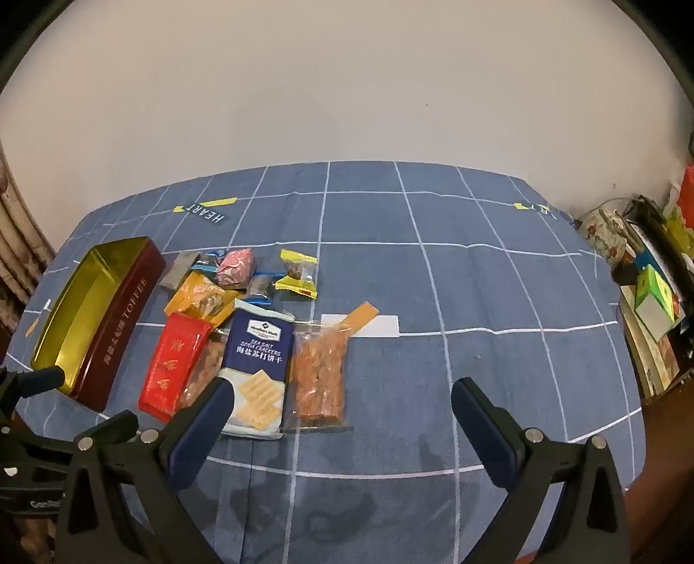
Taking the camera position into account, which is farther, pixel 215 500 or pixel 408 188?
pixel 408 188

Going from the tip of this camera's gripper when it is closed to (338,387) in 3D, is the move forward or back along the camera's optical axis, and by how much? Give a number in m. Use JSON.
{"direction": "forward", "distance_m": 0.067}

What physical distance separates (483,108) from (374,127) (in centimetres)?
21.4

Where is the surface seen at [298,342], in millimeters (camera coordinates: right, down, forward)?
(-39, 38, 237)

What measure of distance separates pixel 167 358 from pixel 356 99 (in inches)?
18.64

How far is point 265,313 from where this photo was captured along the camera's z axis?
0.780 ft

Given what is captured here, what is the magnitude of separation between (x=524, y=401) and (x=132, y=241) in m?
0.502

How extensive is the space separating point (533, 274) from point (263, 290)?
32.2 cm

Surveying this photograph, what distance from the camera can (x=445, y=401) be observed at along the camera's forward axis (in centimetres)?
19.7

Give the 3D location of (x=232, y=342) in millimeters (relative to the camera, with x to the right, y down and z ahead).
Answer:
(-89, 35, 205)

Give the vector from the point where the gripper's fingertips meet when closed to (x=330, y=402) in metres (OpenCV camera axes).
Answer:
(-0.009, 0.039, 0.059)

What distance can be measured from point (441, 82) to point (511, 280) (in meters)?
0.359

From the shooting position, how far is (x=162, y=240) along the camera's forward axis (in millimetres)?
356

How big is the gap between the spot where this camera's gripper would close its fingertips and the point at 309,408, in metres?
0.076

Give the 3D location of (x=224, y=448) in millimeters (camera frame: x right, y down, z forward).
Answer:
(-96, 121, 179)

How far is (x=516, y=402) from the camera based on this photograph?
18.7 cm

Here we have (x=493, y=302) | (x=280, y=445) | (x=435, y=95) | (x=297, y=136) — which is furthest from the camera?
(x=297, y=136)

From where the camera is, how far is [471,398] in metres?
0.084

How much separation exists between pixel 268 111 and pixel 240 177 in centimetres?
14.2

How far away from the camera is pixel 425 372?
21.5cm

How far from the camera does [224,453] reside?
0.176 meters

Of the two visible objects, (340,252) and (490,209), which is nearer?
(340,252)

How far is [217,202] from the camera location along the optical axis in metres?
0.407

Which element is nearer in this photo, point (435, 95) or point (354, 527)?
point (354, 527)

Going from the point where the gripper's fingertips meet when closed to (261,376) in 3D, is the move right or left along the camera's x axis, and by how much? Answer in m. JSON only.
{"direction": "left", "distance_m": 0.065}

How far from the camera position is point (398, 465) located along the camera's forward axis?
169 mm

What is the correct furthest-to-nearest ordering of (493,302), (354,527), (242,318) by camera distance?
(493,302) > (242,318) > (354,527)
